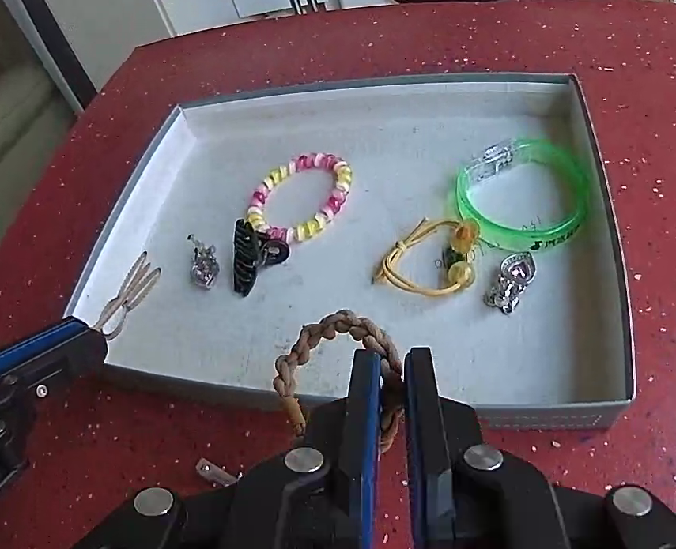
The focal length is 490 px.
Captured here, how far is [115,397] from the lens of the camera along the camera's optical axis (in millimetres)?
258

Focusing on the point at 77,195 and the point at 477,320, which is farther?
the point at 77,195

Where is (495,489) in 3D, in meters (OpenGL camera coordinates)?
(0.025, -0.036, -0.071)

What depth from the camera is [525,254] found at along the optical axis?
22.9 centimetres

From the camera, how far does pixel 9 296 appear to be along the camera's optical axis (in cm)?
33.9

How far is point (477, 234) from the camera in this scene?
0.762ft

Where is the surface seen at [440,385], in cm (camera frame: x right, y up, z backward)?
(4.6, -5.1, -21.4)

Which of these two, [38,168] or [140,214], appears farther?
[38,168]

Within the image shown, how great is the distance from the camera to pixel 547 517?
62 mm

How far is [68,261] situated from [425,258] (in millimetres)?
271

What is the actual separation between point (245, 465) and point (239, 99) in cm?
24.8

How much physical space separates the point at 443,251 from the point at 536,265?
0.049 metres

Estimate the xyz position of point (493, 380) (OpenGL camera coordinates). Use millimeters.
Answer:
(69, -49, -208)

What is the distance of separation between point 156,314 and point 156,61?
1.149 ft

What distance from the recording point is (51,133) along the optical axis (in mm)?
998

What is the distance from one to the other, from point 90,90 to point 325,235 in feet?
3.170

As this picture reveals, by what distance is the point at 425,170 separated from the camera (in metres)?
0.286

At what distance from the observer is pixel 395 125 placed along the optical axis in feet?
1.033

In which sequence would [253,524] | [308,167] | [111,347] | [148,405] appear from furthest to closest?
1. [308,167]
2. [111,347]
3. [148,405]
4. [253,524]

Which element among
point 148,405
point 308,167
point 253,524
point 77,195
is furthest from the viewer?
point 77,195

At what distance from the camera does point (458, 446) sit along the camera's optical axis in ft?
0.276

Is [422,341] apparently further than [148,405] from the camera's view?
No

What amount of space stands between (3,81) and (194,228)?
969 millimetres
